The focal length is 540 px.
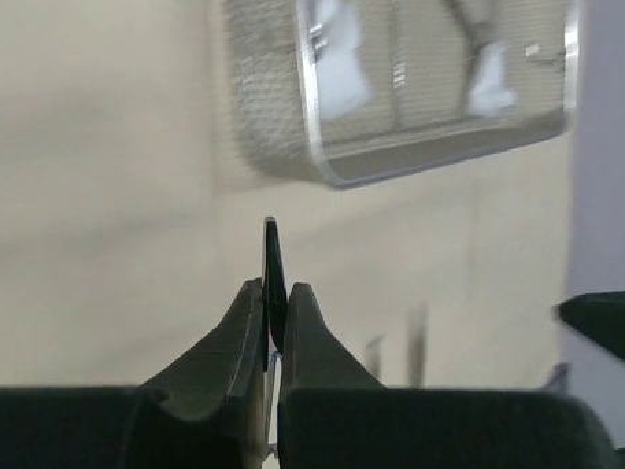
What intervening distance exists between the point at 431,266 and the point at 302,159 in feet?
0.83

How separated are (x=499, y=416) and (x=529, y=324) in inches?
28.19

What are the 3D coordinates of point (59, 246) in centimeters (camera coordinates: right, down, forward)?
(-11.9, 0.5, 25.1)

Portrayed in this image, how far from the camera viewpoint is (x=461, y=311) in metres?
0.55

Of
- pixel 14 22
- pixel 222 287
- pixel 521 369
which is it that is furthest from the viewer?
pixel 521 369

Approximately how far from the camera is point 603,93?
694 millimetres

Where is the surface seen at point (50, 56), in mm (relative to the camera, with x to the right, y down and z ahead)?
(-117, -79, 234)

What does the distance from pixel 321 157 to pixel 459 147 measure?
0.19 meters

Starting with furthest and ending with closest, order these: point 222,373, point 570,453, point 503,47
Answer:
point 503,47, point 222,373, point 570,453

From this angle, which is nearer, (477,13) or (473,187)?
(477,13)

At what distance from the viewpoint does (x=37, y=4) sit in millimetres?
228

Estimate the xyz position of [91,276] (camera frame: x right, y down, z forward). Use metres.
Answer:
(-0.110, 0.021, 0.264)

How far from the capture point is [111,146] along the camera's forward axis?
26.1cm

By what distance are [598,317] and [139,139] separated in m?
0.22

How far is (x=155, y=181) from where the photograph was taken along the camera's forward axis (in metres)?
0.28

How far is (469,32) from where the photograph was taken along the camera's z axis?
480 millimetres

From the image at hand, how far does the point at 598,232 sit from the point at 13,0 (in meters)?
0.73

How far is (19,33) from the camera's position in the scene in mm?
225

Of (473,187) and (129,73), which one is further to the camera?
(473,187)

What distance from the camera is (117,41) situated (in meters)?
0.26

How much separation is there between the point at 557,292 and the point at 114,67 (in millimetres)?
673

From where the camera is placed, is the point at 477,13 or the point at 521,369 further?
the point at 521,369

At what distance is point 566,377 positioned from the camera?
800 mm
